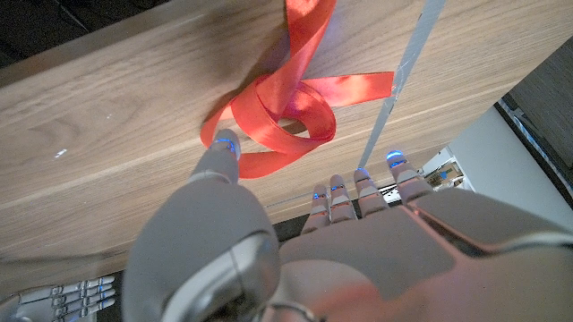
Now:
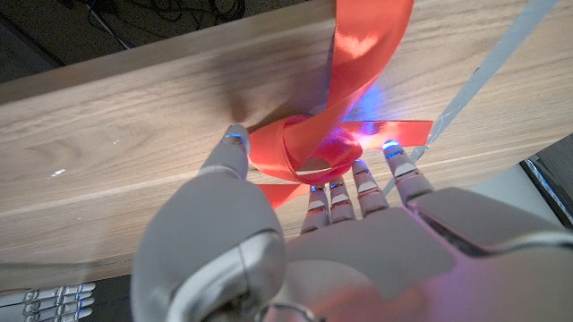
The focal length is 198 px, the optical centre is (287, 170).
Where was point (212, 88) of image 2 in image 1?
[187, 54]
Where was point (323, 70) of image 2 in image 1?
[282, 28]
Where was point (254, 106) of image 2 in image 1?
[228, 69]
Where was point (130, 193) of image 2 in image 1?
[128, 171]
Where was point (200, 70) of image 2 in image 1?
[174, 36]
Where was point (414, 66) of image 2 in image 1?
[363, 17]
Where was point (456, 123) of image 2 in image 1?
[416, 72]
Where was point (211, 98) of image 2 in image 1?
[188, 64]
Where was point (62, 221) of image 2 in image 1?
[69, 206]
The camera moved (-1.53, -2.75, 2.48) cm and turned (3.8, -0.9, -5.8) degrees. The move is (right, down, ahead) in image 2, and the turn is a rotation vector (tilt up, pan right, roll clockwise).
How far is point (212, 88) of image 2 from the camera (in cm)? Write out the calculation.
Match in image 1: (187, 54)
Lens distortion: small, but non-square pixels can throw off triangulation
Depth ~ 13.0 cm
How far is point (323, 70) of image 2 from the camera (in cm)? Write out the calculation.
Match in image 1: (282, 28)
Lens distortion: small, but non-square pixels can throw off triangulation
Depth ~ 13.0 cm
